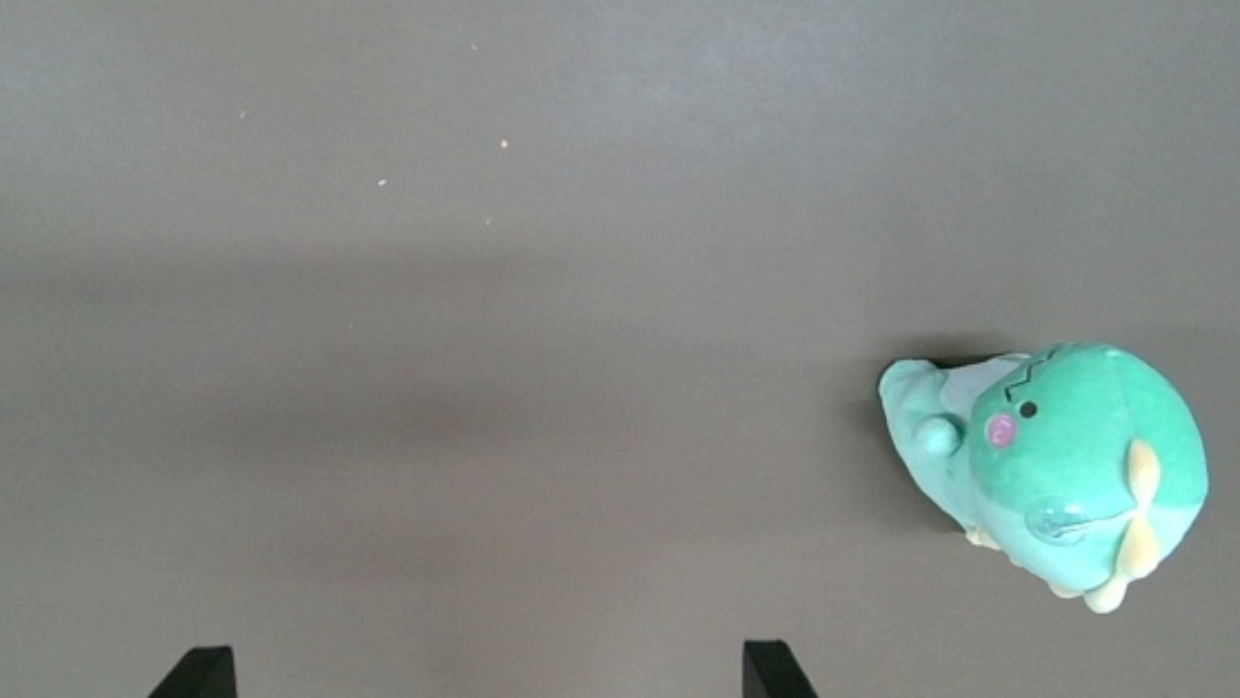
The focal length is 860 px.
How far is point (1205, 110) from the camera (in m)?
0.521
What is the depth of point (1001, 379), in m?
0.483
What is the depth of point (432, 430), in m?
0.590
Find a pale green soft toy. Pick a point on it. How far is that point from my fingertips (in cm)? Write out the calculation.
Where the fingertips would meet: at (490, 659), depth ≈ 16.4 cm
Pale green soft toy: at (1063, 452), depth ≈ 40.4 cm
Forward = object depth - fingertip depth = 40.4 - 16.4 = 24.0 cm
Right of the fingertips ≈ 25.5 cm
Down from the fingertips ≈ -0.9 cm
Total distance = √(forward² + right² + down²) = √(24.0² + 25.5² + (-0.9)²) = 35.0 cm
